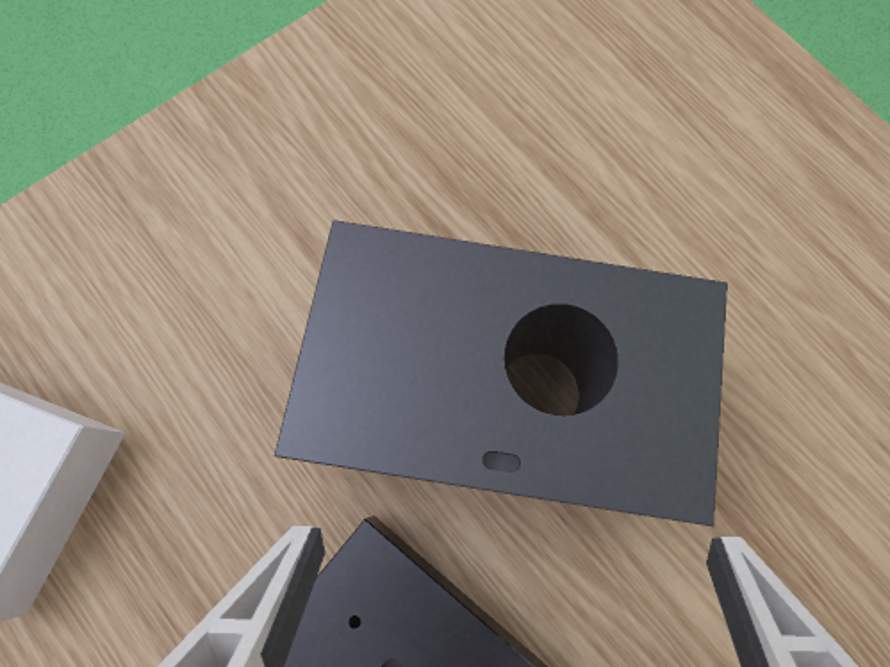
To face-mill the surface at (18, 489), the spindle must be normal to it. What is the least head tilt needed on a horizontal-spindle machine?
90°.
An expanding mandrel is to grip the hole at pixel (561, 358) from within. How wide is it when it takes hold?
3.4 cm.
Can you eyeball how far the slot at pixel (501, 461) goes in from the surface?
0.5 cm.
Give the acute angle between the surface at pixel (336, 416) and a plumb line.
90°.
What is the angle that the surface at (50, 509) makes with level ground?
90°.
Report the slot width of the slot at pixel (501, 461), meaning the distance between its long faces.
0.5 cm.
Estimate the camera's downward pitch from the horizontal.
75°.
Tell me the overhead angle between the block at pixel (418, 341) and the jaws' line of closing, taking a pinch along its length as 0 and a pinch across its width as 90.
8°.
